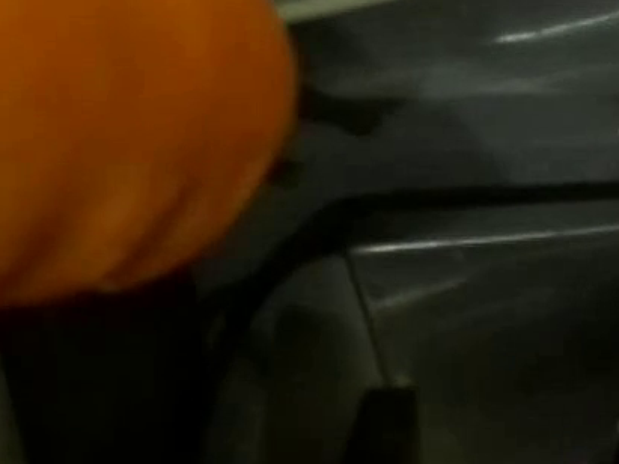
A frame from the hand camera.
The spot at x=567, y=12 has a depth from the camera of 220 millimeters.
Seen from the camera, the spot at x=315, y=61 lies at a depth of 220 millimeters.
From where the picture was taken, the spot at x=448, y=161 is about 238 millimeters away.
The distance between the lens and the spot at x=434, y=380 is 174 millimeters.
The camera sees the spot at x=538, y=44 at a depth of 224 millimeters.
From where the picture was taken, the spot at x=616, y=136 is about 238 millimeters away.
The depth of the spot at x=333, y=314 is 186 millimeters.
Measured in 3D, the distance from the spot at x=616, y=136 to the spot at x=538, y=44 is 31 millimeters.
